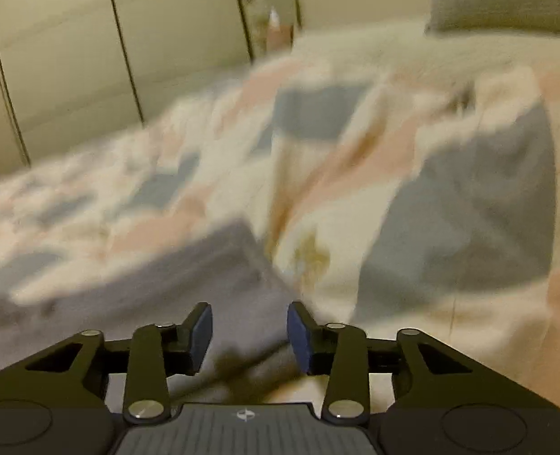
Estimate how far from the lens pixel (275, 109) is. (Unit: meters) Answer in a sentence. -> The camera sees pixel (275, 109) at a depth of 0.414 meters.
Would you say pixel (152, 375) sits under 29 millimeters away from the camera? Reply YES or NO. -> NO
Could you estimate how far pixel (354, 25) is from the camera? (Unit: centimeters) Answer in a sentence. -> From the viewpoint of this photo, pixel (354, 25) is 114.0 centimeters away.
